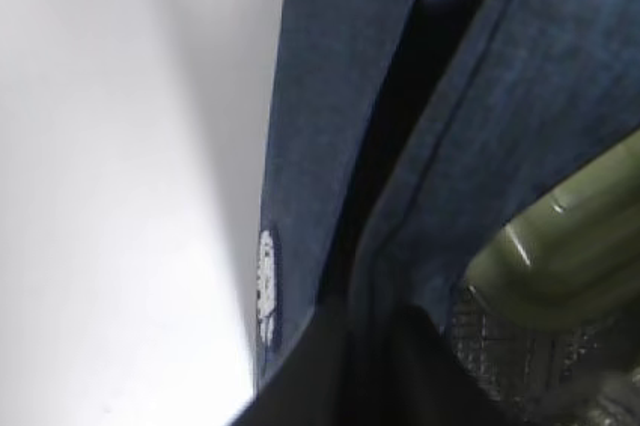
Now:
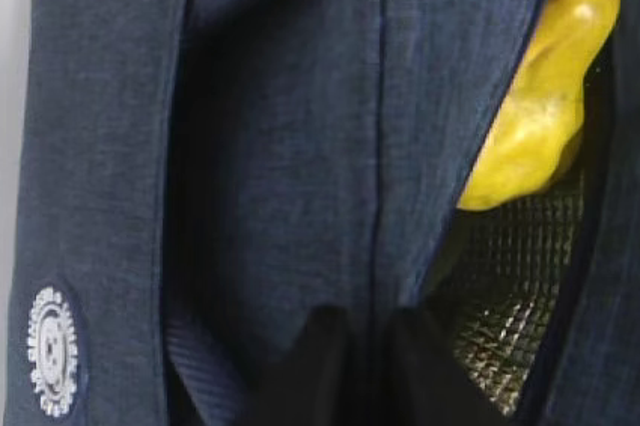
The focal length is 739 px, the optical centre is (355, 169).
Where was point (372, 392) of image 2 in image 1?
on the gripper
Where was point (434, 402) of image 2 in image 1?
on the gripper
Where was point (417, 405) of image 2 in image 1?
on the gripper
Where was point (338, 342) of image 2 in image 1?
on the gripper
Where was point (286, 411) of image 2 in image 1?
on the gripper
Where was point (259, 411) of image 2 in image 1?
on the gripper
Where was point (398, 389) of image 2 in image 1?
on the gripper
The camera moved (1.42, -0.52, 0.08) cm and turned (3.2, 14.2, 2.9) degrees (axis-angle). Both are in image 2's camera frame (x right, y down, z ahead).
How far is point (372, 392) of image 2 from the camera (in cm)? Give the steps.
In image 1: it moves with the camera, so can't triangulate
Estimated depth ~ 11.0 cm
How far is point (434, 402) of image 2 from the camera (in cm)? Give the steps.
In image 1: it moves with the camera, so can't triangulate
Estimated depth ~ 8.7 cm
